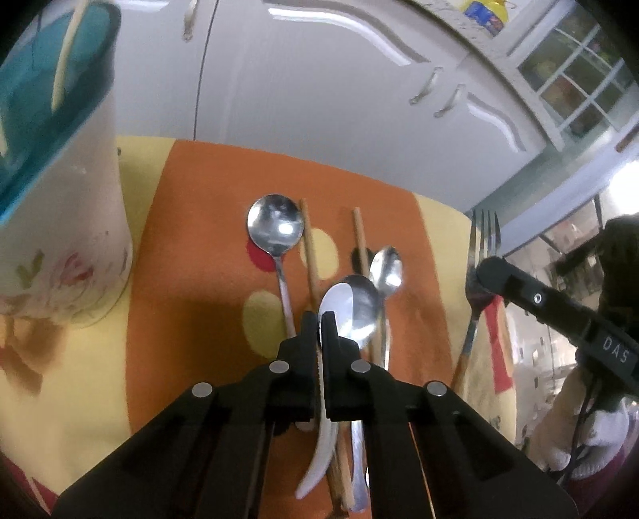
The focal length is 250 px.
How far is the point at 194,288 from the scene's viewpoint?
139mm

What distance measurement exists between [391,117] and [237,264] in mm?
471

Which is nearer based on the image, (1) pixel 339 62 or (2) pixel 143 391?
(2) pixel 143 391

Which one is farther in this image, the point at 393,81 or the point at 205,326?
the point at 393,81

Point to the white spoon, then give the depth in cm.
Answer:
[338, 303], 14.7 cm

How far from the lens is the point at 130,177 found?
5.80 inches

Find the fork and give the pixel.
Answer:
(485, 236)

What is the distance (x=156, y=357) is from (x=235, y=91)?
0.463 meters

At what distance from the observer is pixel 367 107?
1.386 feet

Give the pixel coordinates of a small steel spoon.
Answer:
[385,265]

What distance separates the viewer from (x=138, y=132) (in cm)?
39.8

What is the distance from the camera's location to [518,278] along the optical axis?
0.309 ft

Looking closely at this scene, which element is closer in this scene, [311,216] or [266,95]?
[311,216]

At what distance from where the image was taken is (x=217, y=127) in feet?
1.452

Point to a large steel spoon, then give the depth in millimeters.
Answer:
(274, 223), 158 millimeters

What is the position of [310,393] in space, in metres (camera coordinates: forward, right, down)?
(0.070, -0.002, 0.042)

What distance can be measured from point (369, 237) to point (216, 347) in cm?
15.1

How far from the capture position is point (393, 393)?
0.214 feet

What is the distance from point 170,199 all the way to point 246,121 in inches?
14.83

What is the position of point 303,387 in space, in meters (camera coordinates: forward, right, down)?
(0.073, -0.004, 0.041)

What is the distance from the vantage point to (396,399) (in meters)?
0.063
